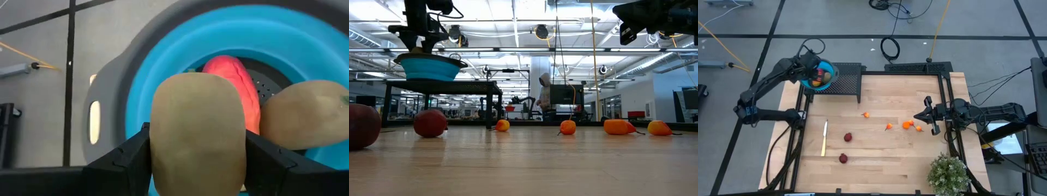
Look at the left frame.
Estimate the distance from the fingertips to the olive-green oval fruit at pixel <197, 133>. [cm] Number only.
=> 3.2
